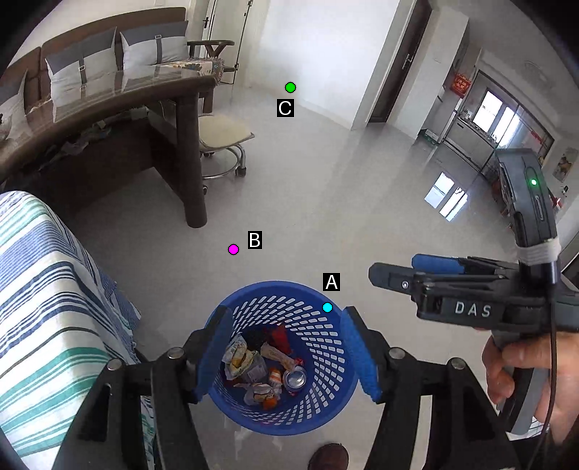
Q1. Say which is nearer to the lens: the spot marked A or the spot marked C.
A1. the spot marked A

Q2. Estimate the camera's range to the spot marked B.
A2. 69.5 cm

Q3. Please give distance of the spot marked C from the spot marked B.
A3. 202.1 cm

